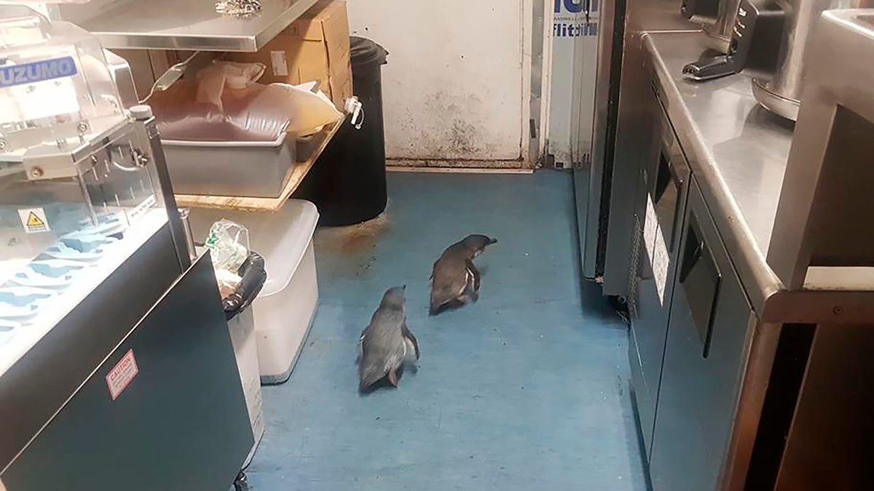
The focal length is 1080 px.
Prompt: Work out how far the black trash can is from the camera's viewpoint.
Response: Roughly 357cm

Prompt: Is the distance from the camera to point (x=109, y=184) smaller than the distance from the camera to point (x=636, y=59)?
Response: Yes

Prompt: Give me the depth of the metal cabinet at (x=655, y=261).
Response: Roughly 243cm

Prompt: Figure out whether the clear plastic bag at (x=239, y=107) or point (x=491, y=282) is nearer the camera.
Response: The clear plastic bag at (x=239, y=107)

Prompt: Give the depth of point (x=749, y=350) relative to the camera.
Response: Roughly 184cm

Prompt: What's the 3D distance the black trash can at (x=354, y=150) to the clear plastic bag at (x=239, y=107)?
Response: Roughly 88cm

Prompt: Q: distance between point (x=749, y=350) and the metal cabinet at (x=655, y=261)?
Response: Roughly 61cm

